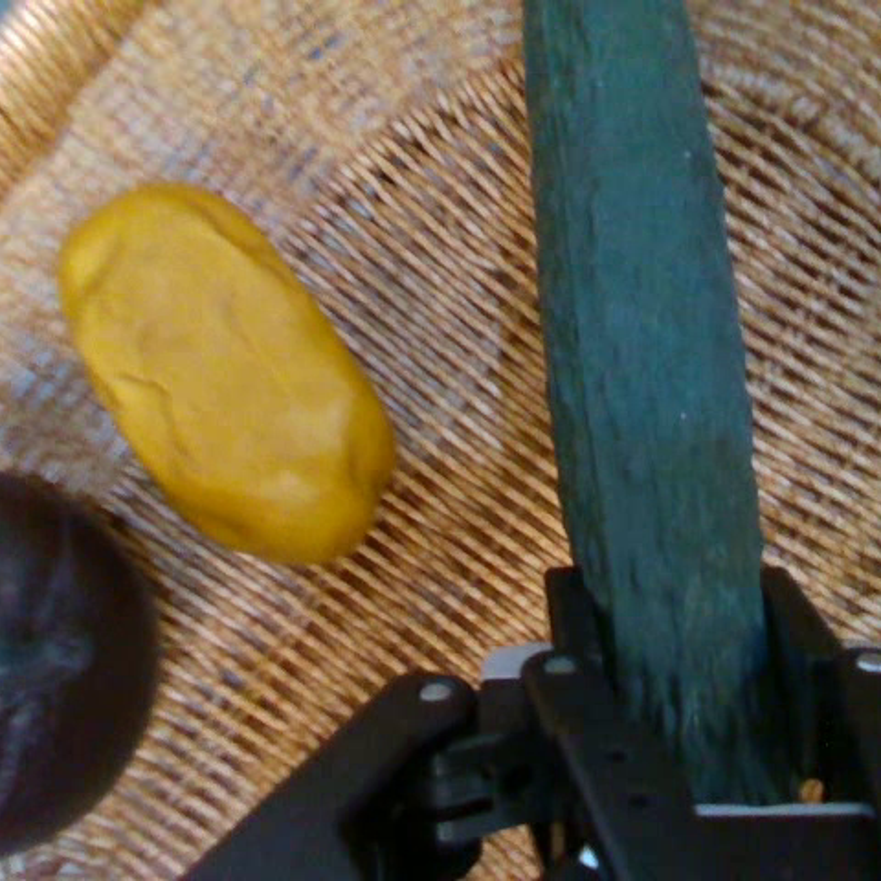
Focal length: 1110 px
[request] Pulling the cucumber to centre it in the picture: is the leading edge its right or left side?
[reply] Left.
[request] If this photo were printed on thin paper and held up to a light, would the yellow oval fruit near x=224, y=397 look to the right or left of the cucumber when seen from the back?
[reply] Right.
